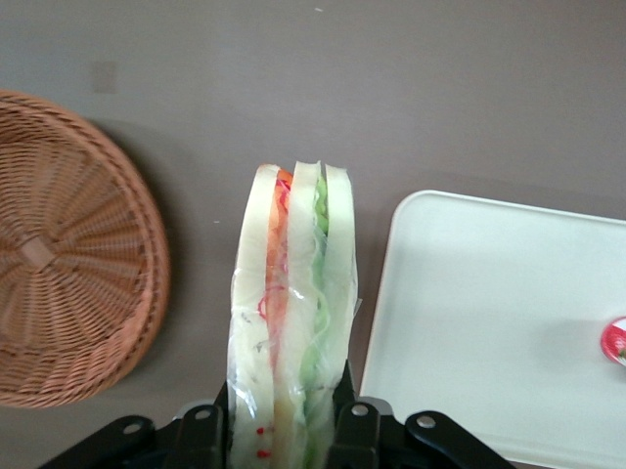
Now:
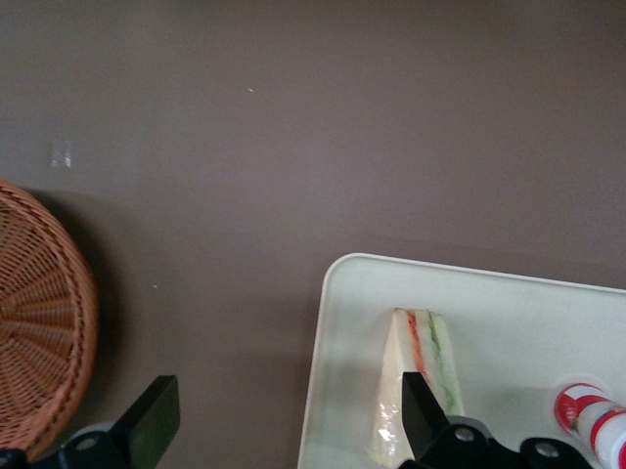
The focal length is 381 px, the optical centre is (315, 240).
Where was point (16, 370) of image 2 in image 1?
[81, 303]
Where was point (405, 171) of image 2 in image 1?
[480, 105]
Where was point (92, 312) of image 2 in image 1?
[165, 247]
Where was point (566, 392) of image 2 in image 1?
[615, 324]
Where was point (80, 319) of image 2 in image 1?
[153, 253]
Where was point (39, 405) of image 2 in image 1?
[108, 336]
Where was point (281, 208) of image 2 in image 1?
[349, 142]
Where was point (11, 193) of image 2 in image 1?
[69, 121]
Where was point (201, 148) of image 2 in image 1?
[264, 74]
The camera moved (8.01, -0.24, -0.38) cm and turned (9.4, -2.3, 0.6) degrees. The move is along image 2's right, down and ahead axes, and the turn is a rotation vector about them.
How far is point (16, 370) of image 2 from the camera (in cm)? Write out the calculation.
Same point in image 1: (81, 303)
Lens distortion: small
Without the rotation = (81, 303) rotated by (-9.4, 2.3, -0.6) degrees = (93, 370)
Disparity in x = 93 - 16 = 77 px
Pixels from centre = 93 - 315 = -222 px
Depth = (focal length × move right - pixels from centre × move ahead) / disparity = (381 × 8.01 - (-222) × (-0.38)) / 77 = (3051.81 - 84.36) / 77 = 2967.45 / 77 = 38.5 cm
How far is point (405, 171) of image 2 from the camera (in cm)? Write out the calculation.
Same point in image 1: (480, 105)
Lens distortion: small
Without the rotation = (480, 105) rotated by (-9.4, 2.3, -0.6) degrees = (490, 169)
Disparity in x = 490 - 405 = 85 px
Pixels from centre = 490 - 315 = 175 px
Depth = (focal length × move right - pixels from centre × move ahead) / disparity = (381 × 8.01 - 175 × (-0.38)) / 85 = (3051.81 - (-66.5)) / 85 = 3118.31 / 85 = 36.7 cm
